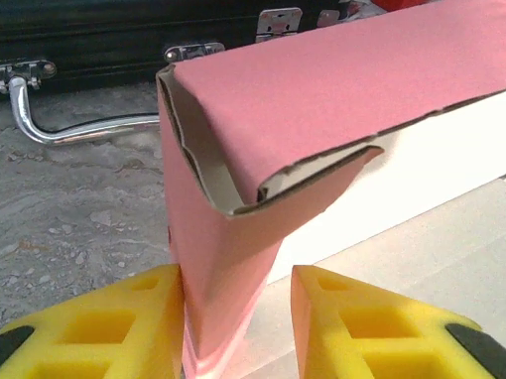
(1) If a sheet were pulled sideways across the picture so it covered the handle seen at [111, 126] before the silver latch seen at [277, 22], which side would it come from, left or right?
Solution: left
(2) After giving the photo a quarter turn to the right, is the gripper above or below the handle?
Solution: below
